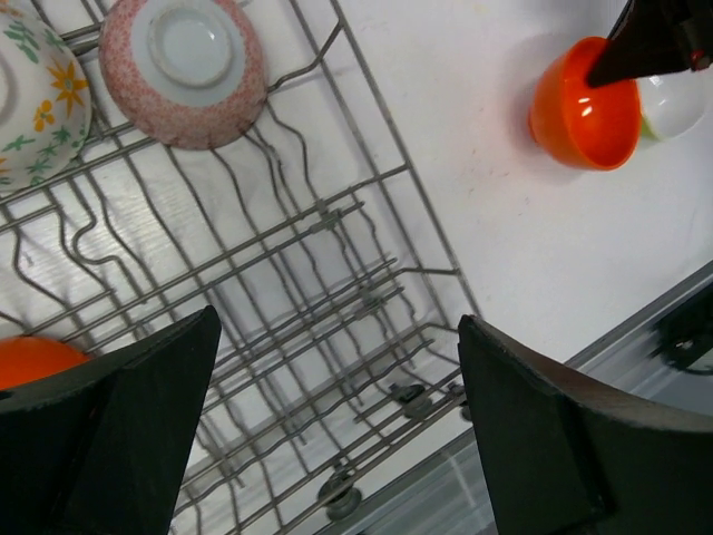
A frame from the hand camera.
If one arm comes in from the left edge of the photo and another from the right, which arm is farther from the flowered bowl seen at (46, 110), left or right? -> right
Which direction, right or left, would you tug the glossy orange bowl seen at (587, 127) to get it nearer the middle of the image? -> left
